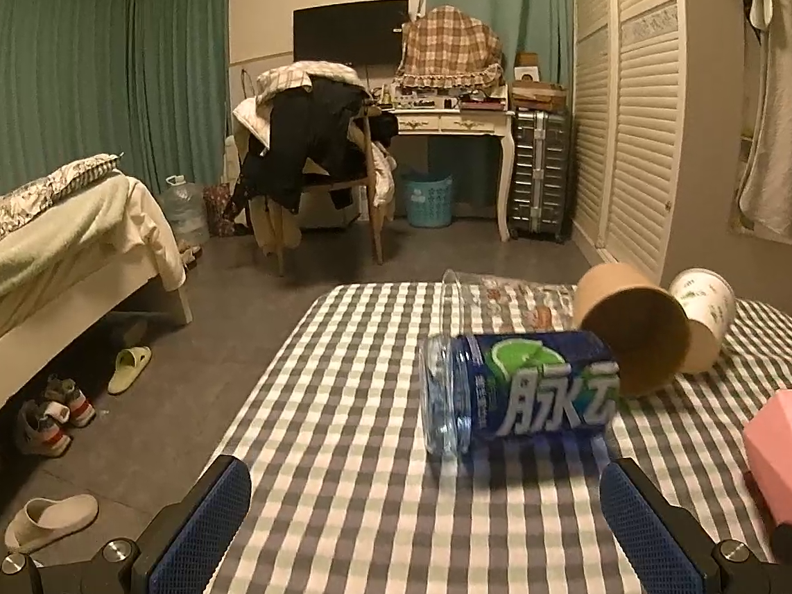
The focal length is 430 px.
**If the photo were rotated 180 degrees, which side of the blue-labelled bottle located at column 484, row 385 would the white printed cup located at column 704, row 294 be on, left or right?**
left

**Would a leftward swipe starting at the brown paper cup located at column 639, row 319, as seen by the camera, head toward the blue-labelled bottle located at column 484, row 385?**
yes

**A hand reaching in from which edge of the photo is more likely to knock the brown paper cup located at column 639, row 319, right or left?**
right

